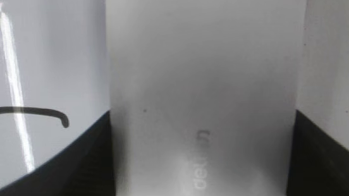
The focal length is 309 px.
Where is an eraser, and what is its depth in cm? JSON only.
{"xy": [202, 69], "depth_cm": 9.5}
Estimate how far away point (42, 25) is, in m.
0.14
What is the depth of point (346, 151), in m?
0.09
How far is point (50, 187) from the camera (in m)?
0.07
